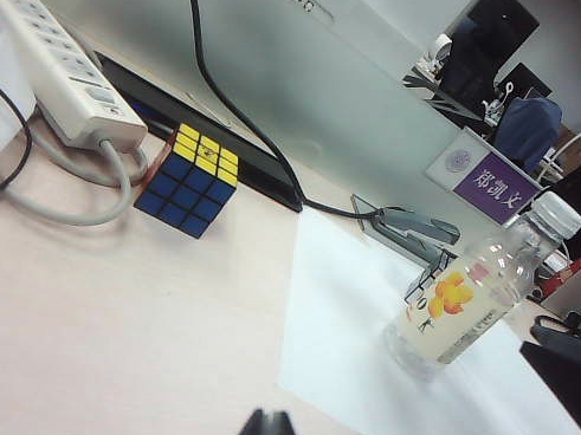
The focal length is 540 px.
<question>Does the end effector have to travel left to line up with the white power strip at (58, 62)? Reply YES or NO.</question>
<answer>YES</answer>
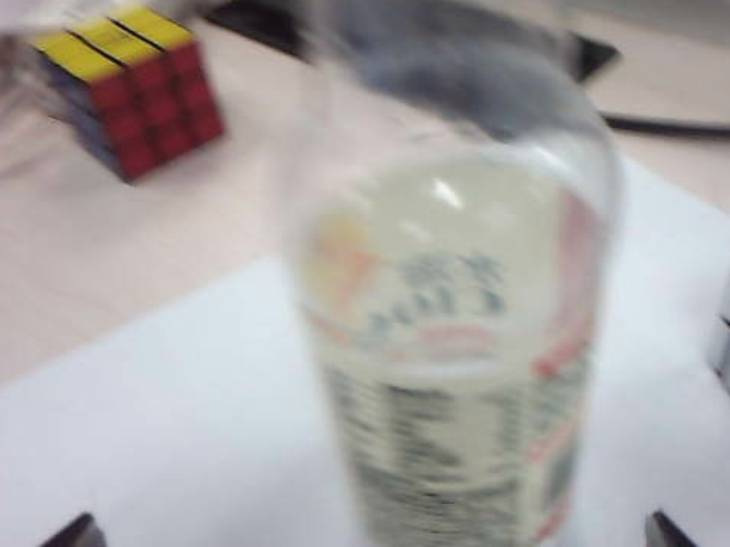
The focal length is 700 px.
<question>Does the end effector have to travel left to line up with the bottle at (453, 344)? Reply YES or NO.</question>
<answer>NO</answer>
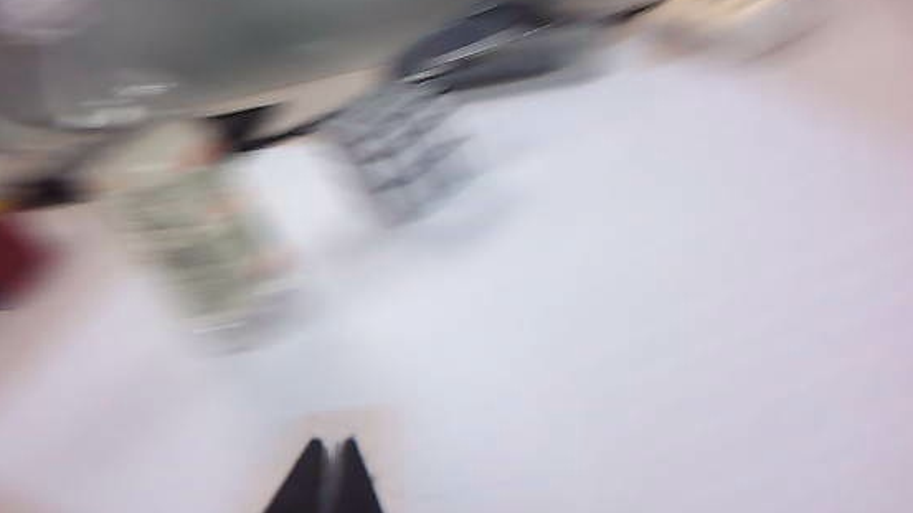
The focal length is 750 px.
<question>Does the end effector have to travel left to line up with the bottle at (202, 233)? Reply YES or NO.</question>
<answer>YES</answer>
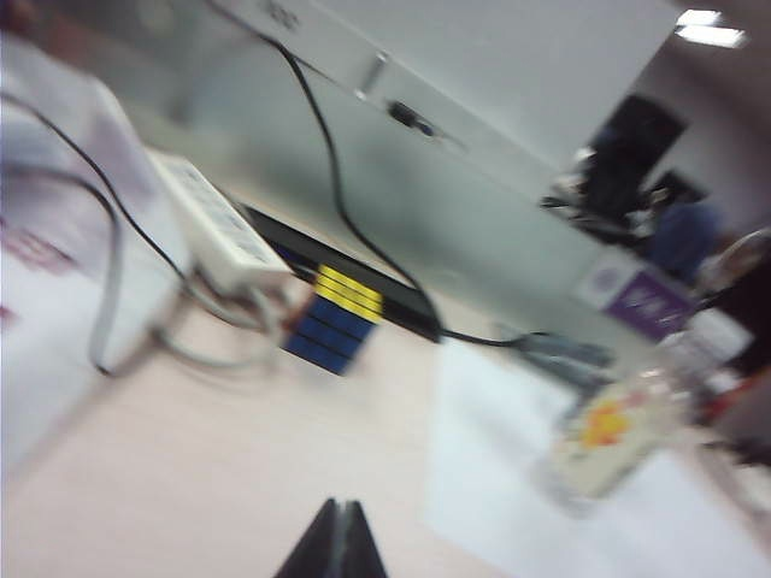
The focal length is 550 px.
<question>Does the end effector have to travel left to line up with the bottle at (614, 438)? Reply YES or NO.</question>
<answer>NO</answer>
